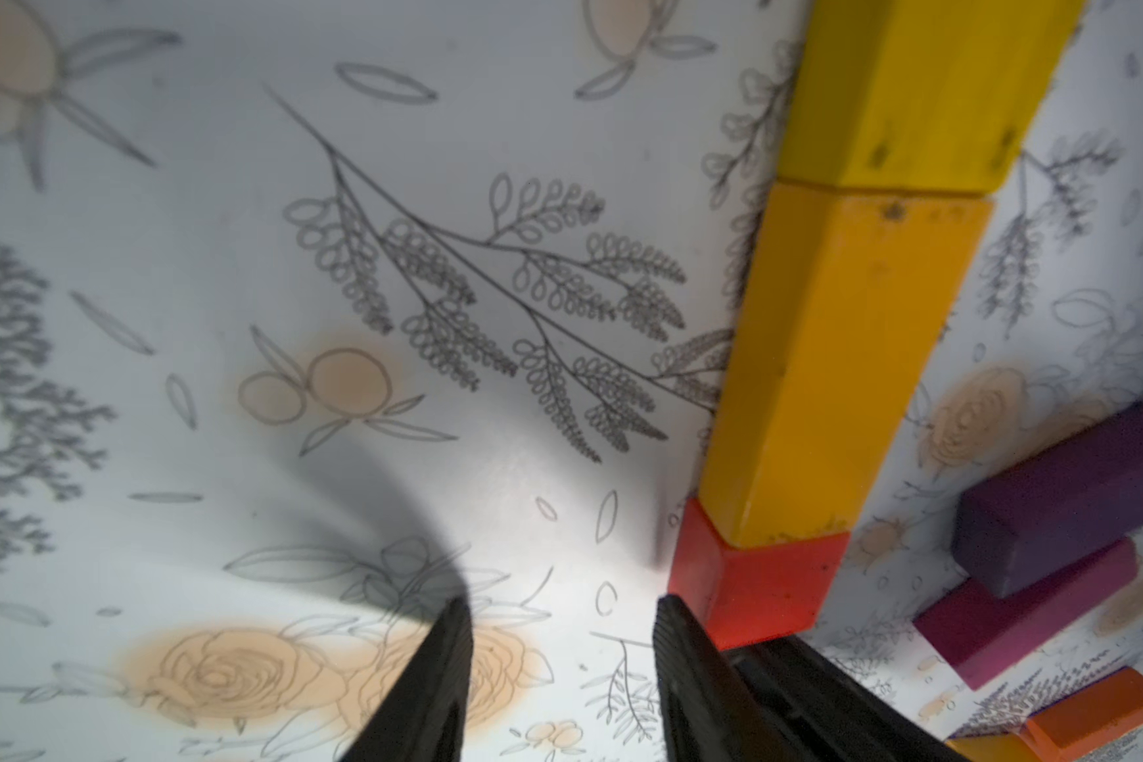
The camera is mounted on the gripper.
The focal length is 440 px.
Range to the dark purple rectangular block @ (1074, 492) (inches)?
Roughly 4.4 inches
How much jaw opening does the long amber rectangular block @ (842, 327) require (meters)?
Roughly 0.030 meters
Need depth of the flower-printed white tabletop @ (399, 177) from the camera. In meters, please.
Roughly 0.057 meters
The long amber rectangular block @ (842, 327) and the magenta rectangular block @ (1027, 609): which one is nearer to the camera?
The long amber rectangular block
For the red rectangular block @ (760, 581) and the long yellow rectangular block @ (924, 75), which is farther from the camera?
The red rectangular block
